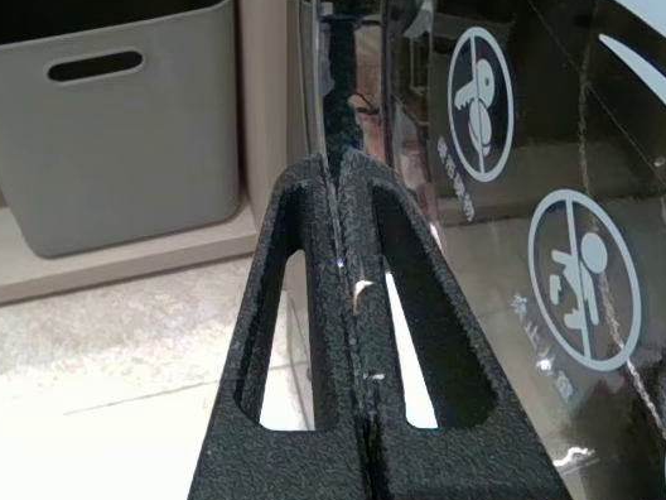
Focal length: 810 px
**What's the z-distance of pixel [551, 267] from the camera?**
Roughly 25.8 centimeters.

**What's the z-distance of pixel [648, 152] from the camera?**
Roughly 20.5 centimeters.

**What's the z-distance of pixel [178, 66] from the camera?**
Roughly 69.6 centimeters.

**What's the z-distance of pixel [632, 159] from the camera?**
Roughly 21.3 centimeters.

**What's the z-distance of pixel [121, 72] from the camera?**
Roughly 68.1 centimeters.

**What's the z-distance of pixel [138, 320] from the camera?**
Roughly 87.2 centimeters.

